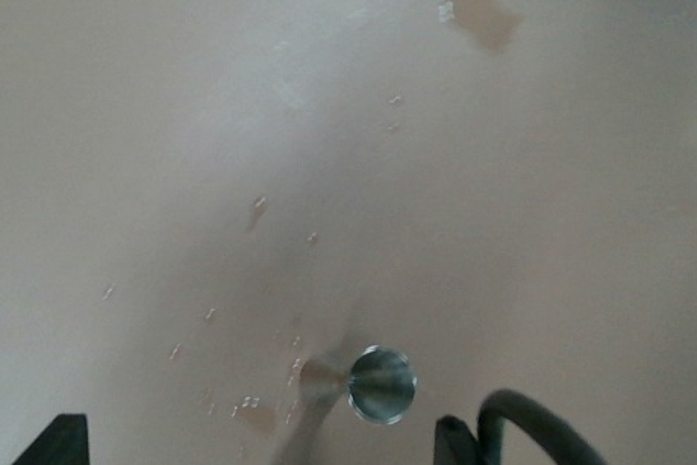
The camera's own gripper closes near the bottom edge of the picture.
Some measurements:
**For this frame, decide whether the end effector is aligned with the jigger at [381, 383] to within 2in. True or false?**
false

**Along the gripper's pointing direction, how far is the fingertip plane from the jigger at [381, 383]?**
about 0.216m

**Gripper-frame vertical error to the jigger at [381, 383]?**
down: 0.061m

